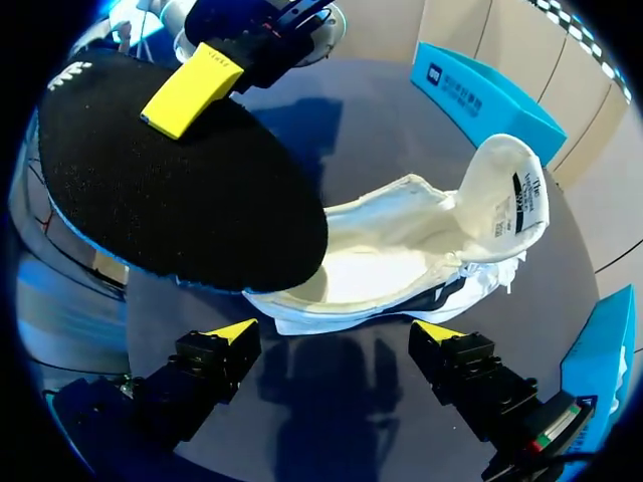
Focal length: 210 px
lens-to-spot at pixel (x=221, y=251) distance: 0.061 m
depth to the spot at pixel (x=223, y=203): 0.064 m
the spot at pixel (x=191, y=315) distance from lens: 0.189 m
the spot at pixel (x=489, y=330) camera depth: 0.190 m
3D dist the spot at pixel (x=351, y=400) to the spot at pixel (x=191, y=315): 0.192 m
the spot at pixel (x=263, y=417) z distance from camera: 0.151 m
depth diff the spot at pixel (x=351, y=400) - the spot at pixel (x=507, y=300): -0.040 m
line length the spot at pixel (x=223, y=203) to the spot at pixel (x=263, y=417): 0.207 m
